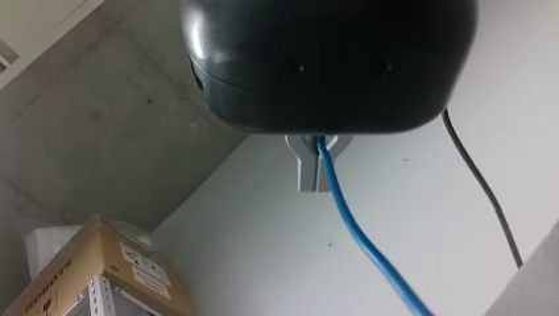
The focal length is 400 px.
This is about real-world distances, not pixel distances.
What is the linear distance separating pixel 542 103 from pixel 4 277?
8.104ft

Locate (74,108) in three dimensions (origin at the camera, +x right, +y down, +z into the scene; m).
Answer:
(-1.031, -0.305, 1.979)

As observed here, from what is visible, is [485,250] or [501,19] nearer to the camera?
[485,250]

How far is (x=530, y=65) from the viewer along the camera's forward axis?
1338 millimetres

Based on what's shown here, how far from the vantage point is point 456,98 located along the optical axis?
4.801 ft

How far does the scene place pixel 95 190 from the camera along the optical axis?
2126 millimetres

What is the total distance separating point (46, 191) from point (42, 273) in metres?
0.598

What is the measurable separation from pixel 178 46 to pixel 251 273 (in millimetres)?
1276

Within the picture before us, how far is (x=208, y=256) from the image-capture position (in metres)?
1.755

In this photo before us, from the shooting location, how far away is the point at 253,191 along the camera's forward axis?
1920mm

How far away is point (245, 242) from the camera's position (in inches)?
65.26

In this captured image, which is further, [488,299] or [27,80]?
[27,80]

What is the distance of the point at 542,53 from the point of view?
4.401 ft

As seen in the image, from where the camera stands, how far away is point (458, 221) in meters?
1.097

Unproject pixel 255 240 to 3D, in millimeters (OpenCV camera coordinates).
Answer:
(-118, 285, 1630)

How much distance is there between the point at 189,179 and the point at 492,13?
5.643 ft

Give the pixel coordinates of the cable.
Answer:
(360, 240)

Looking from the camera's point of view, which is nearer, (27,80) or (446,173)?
(446,173)
